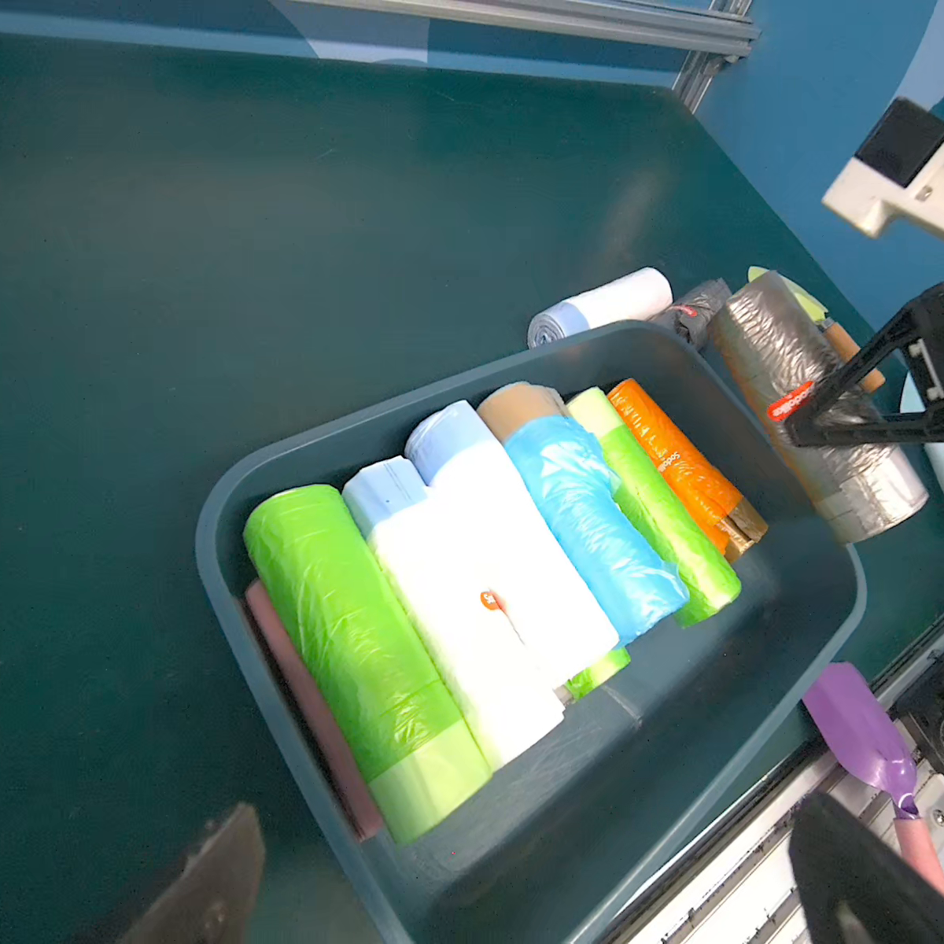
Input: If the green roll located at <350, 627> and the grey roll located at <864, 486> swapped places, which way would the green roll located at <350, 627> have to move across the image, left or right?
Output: right
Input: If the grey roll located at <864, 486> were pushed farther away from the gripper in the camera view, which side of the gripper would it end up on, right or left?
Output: right
